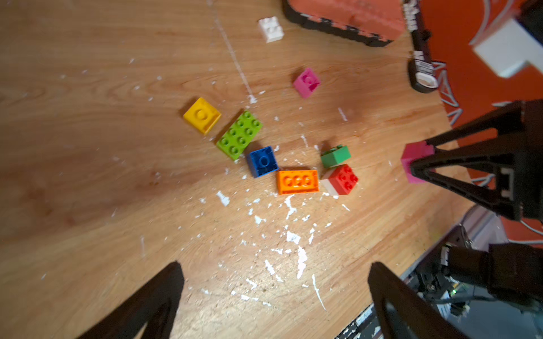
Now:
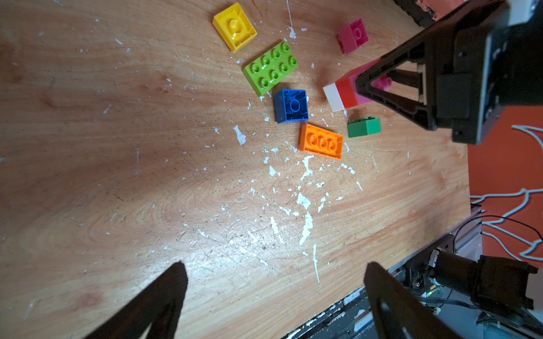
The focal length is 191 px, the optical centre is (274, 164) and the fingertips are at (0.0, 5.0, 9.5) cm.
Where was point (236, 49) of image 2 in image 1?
[206, 130]
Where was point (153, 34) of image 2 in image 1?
[140, 143]
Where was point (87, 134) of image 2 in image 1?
[102, 237]
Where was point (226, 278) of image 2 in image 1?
[235, 326]
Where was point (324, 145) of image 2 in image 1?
[301, 183]
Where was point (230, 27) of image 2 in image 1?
[198, 117]
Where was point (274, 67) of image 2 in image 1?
[241, 134]
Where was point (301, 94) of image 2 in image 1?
[267, 150]
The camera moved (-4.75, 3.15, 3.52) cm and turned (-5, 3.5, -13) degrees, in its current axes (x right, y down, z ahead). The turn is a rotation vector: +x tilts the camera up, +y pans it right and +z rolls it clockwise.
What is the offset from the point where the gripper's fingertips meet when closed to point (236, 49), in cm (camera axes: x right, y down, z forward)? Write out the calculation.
Match in image 1: (206, 130)
Lens distortion: small
Corrected for the turn = (206, 130) rotated by (5, -3.5, 13) degrees = (203, 95)
Parallax in y = 95 - 49 = 46 px
Pixels from centre = 95 - 164 = -69 px
Depth = (focal length * move down - pixels from centre * move ahead) / parallax = (191 * 3.15 - (-69) * 3.52) / 46 = (601.65 - (-242.88)) / 46 = 844.53 / 46 = 18.4 cm
Right of the camera ~ -3.7 cm
Down from the camera ~ -10.4 cm
Offset = (right, down, depth) - fingertips = (-3.7, -10.4, 18.4) - (0.0, 5.0, 9.5) = (-3.7, -15.4, 8.9) cm
Between the fingers? no
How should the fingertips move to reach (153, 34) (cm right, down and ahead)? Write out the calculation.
Match in image 1: (140, 143)
Lens distortion: small, but non-square pixels can throw off triangulation
Estimated depth ~ 16.6 cm
Right of the camera ~ -10.6 cm
Down from the camera ~ -10.6 cm
Offset = (right, down, depth) - fingertips = (-10.6, -10.6, 16.6) - (0.0, 5.0, 9.5) = (-10.6, -15.6, 7.1) cm
Between the fingers? no
